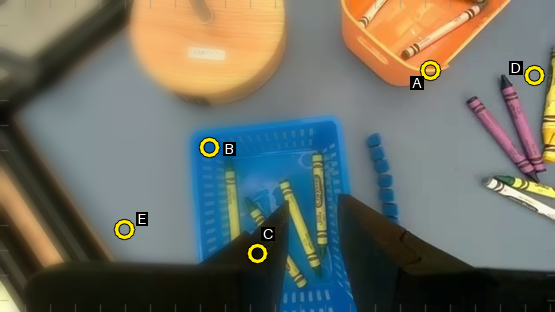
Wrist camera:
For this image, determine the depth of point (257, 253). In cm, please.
roughly 6.1 centimeters
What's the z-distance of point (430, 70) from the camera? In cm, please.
roughly 20.0 centimeters
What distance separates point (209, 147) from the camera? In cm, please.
roughly 22.3 centimeters
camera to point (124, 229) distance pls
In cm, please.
roughly 26.4 centimeters
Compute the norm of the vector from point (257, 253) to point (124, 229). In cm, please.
roughly 25.2 centimeters
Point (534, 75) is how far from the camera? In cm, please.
roughly 25.4 centimeters
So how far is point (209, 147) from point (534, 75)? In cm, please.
roughly 29.8 centimeters
